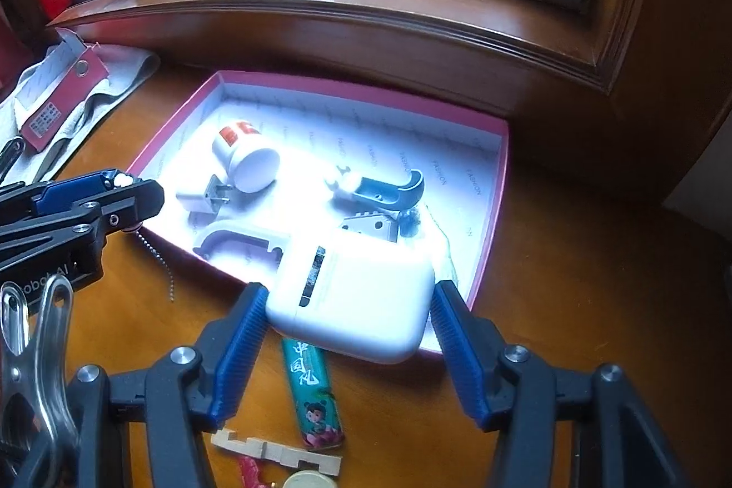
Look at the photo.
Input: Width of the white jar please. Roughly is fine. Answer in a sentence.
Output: The breadth of the white jar is about 37 millimetres.
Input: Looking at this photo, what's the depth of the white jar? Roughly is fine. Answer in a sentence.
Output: The photo places the white jar at a depth of 226 millimetres.
